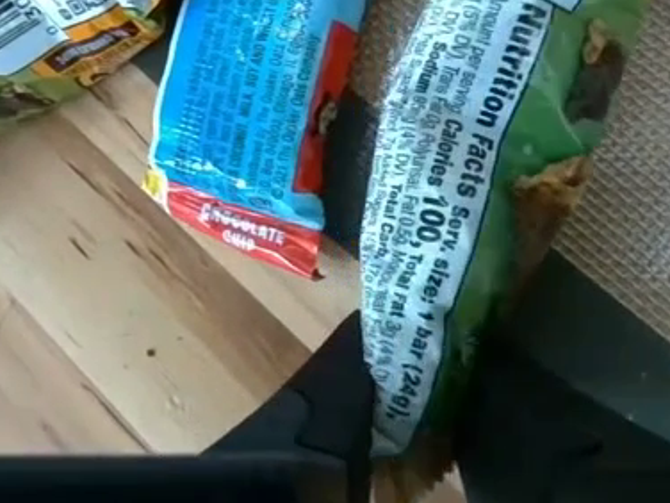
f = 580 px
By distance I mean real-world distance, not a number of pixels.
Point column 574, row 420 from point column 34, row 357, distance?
Roughly 5.2 in.

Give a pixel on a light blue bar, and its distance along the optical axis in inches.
column 262, row 88, 4.0 in

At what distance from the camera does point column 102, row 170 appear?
Roughly 5.5 in.

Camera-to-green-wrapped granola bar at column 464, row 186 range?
Roughly 3.0 in.

